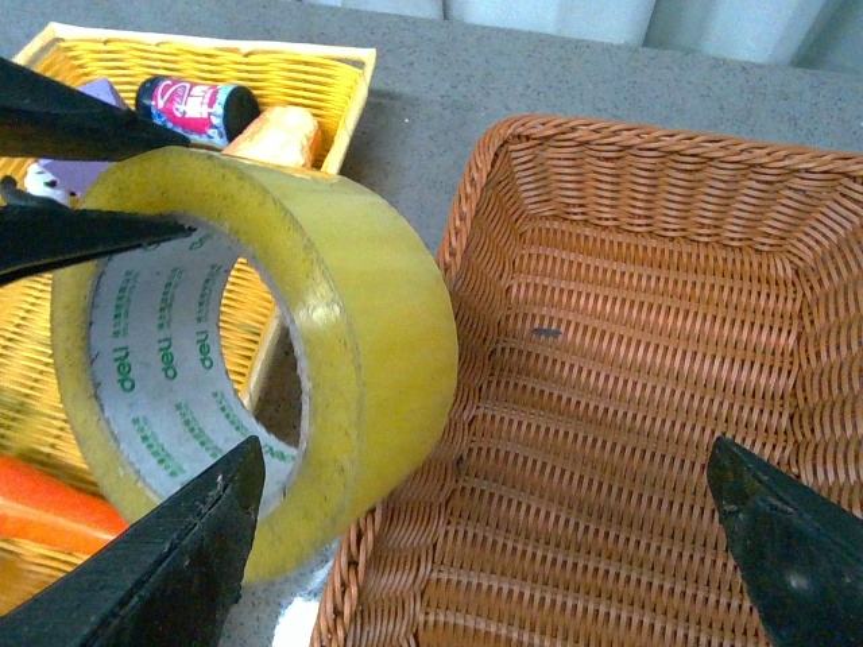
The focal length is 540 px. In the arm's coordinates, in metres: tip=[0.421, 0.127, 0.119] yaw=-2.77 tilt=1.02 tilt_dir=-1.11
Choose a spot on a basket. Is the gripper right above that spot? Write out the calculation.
Basket: pixel (654, 283)
Where the gripper would land: (493, 553)
Error right in the image ~ 0.104 m
Error up in the image ~ 0.153 m
Image right, in the arm's axes = (cos(yaw), sin(yaw)) = (cos(-2.77), sin(-2.77)) = (-0.932, -0.363)
Image up, in the arm's axes = (-sin(yaw), cos(yaw)) = (0.363, -0.932)
Move = error right * image right + error up * image up = 0.104 * (-0.932, -0.363) + 0.153 * (0.363, -0.932) = (-0.041, -0.180) m
New position = tip + move = (0.421, 0.127) + (-0.041, -0.180) = (0.380, -0.053) m
Length of the move = sqrt((-0.041)**2 + (-0.180)**2) = 0.185 m
Lined up (within 0.02 m)? 0.185 >= 0.02, so no
